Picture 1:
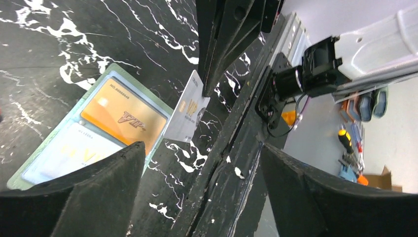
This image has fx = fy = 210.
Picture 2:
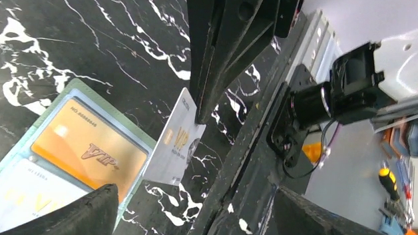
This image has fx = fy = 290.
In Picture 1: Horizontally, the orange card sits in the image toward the left.
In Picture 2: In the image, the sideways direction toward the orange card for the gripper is left.
